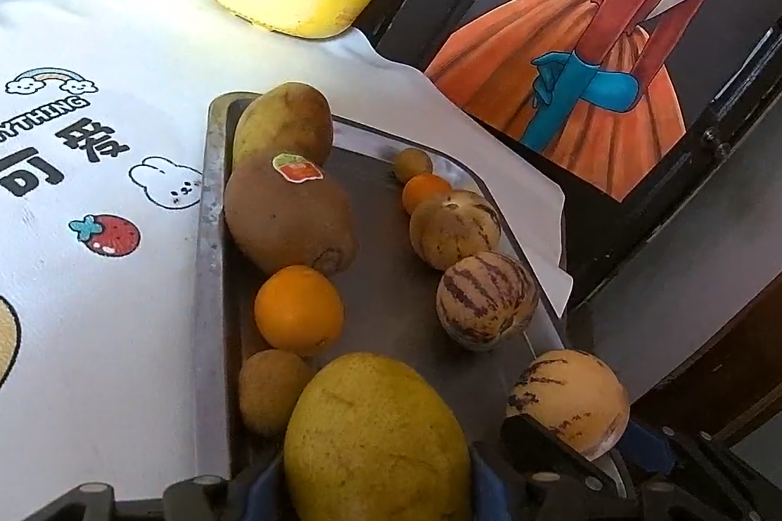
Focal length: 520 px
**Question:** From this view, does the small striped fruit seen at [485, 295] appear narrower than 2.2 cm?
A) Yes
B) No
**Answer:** B)

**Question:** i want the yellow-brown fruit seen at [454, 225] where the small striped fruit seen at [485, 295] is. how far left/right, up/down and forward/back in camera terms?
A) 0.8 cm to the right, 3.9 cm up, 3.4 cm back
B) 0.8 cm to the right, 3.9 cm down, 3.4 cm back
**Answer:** B)

